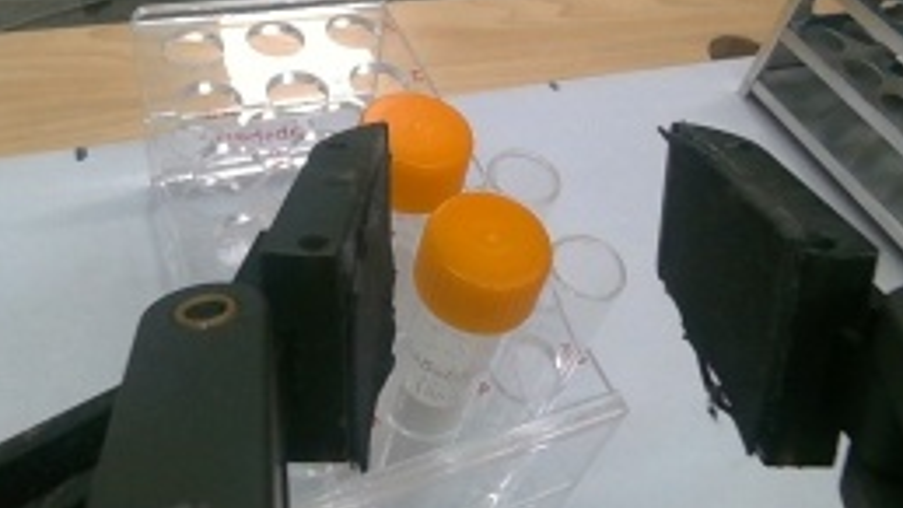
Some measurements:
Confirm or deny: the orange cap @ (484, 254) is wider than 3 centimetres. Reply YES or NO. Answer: NO.
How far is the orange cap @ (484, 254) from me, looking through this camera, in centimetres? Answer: Roughly 11.6 centimetres.
